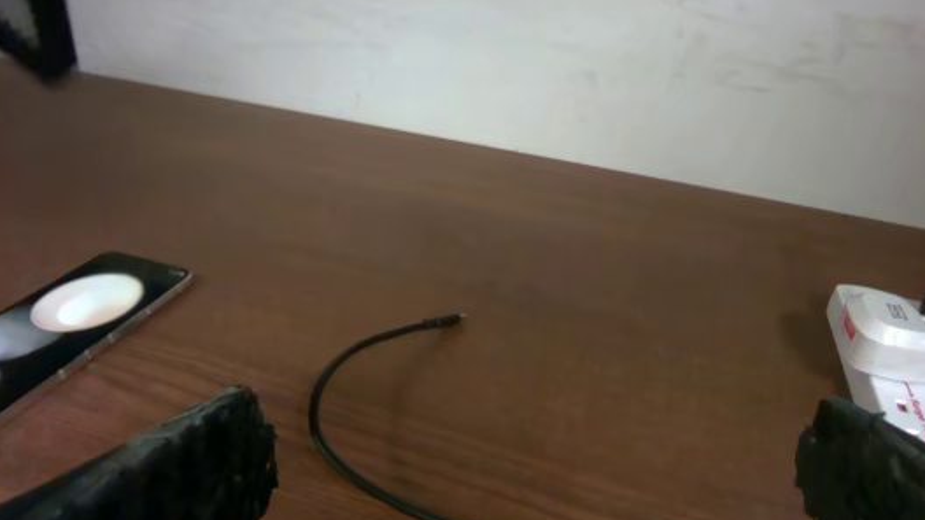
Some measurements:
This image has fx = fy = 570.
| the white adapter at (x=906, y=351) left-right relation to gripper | right |
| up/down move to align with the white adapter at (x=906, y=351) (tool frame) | down by 0.14 m |
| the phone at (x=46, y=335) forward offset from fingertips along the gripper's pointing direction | 0.19 m |
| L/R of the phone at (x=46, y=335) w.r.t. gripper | left |
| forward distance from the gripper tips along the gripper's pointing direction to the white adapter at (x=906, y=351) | 0.19 m |
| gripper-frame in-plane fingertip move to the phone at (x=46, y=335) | left by 0.29 m / down by 0.13 m |
